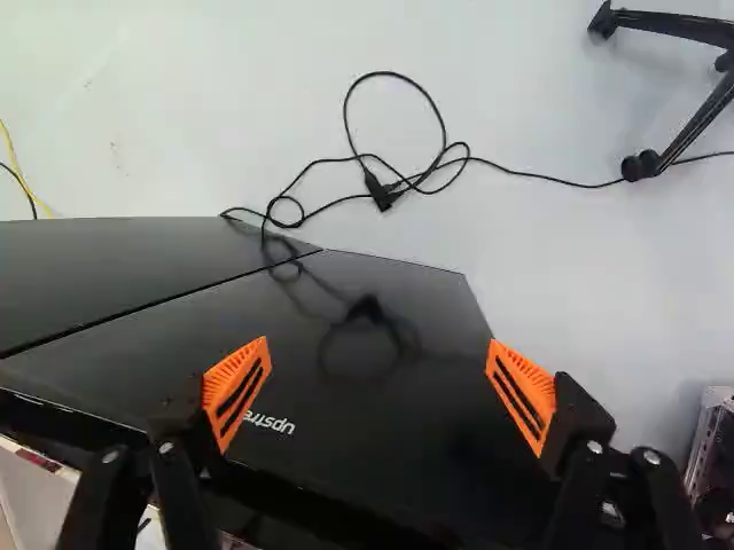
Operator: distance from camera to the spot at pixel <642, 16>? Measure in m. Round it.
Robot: Roughly 0.57 metres from the viewpoint.
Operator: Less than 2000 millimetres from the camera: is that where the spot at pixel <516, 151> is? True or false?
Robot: True
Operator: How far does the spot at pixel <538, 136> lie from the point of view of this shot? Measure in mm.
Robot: 758 millimetres, roughly.
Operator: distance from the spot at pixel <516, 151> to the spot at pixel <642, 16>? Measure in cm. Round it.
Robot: Roughly 36 centimetres in a straight line.
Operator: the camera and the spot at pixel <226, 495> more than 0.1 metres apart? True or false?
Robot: True
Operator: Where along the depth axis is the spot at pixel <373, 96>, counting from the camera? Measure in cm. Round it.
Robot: That's 81 centimetres.
